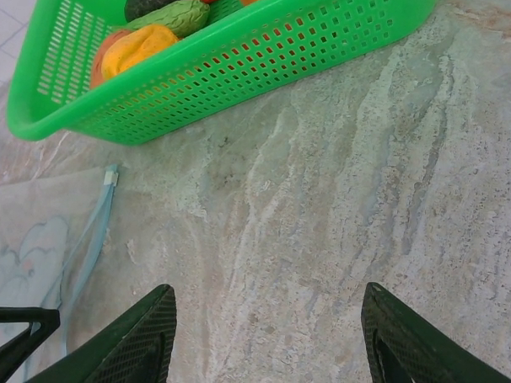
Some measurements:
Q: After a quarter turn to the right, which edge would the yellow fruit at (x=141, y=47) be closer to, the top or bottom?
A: Top.
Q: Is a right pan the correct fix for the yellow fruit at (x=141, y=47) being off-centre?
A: No.
